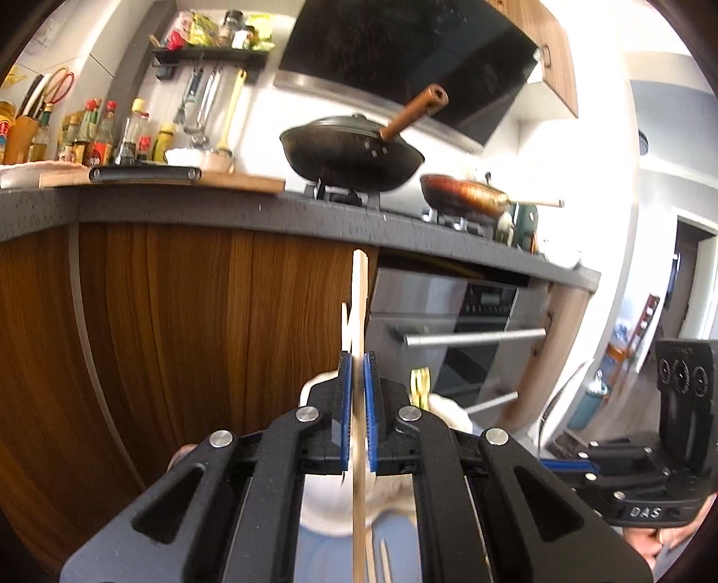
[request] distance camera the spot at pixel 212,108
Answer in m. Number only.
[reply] 0.642
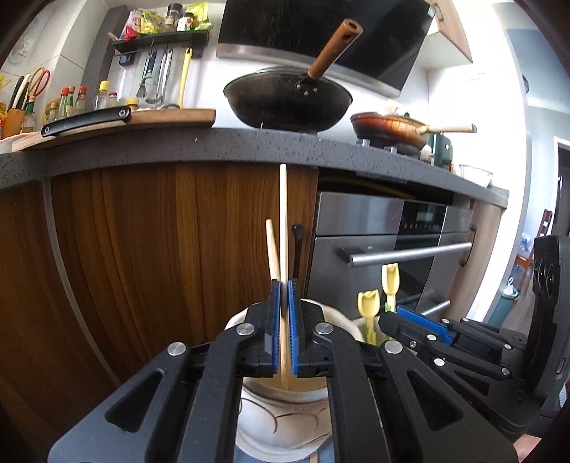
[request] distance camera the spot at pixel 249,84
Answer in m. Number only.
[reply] 0.416
